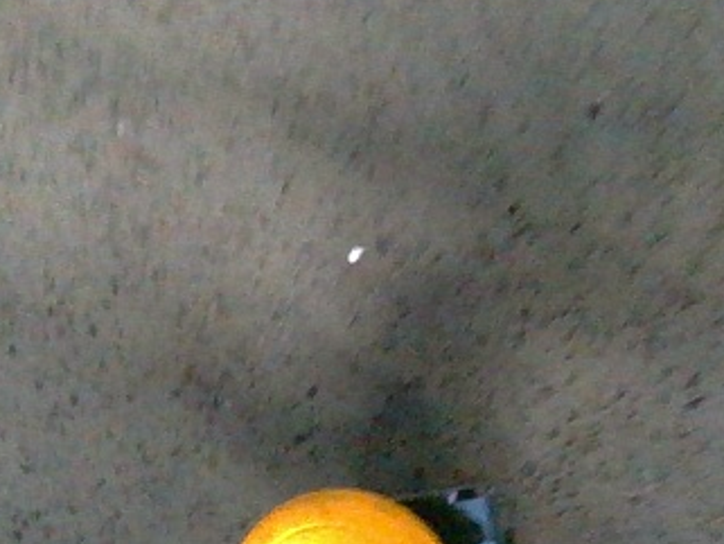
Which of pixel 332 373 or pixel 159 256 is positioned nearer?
pixel 332 373

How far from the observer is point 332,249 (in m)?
0.214

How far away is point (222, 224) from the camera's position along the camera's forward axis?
225 millimetres

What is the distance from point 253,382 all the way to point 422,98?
0.078 metres

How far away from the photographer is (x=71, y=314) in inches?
9.39

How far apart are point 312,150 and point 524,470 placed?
0.297ft

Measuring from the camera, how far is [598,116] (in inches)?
7.95

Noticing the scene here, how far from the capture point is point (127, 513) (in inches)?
8.79

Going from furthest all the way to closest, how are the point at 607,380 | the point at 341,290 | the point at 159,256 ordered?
the point at 159,256
the point at 341,290
the point at 607,380

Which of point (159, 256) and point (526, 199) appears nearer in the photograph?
point (526, 199)

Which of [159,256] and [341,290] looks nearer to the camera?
[341,290]

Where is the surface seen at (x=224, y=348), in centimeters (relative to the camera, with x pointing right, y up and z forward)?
(-3.4, -1.9, 22.1)

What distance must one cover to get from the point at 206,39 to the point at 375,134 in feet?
0.173

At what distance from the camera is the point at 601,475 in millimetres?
186

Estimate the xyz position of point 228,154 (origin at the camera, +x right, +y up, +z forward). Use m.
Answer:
(-0.033, 0.028, 0.227)

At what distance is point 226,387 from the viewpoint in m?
0.220

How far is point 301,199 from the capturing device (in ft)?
0.716

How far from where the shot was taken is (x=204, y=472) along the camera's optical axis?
0.219 meters

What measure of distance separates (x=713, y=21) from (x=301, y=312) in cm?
11.1

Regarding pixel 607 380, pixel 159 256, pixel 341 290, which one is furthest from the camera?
pixel 159 256

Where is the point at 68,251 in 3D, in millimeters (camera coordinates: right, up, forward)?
(-78, 5, 242)

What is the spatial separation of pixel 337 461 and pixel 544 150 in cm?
8.5
